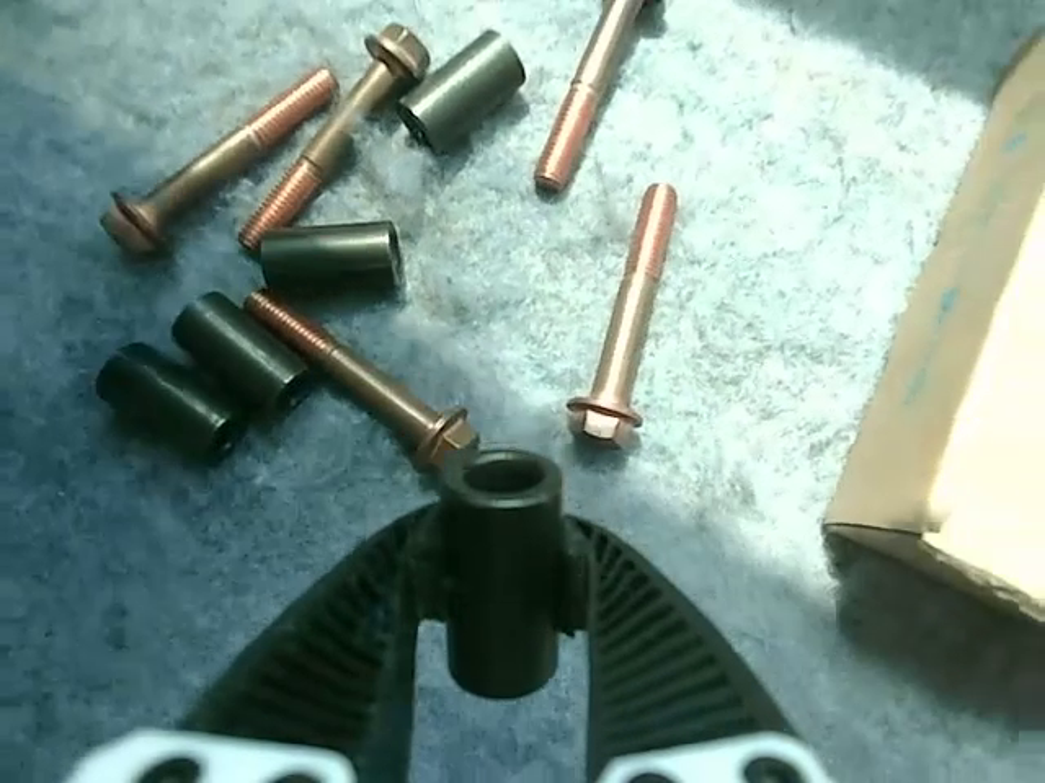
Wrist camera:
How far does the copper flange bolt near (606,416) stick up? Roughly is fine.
16 mm
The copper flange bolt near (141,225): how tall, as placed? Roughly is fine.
16 mm
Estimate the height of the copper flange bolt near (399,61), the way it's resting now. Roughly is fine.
16 mm
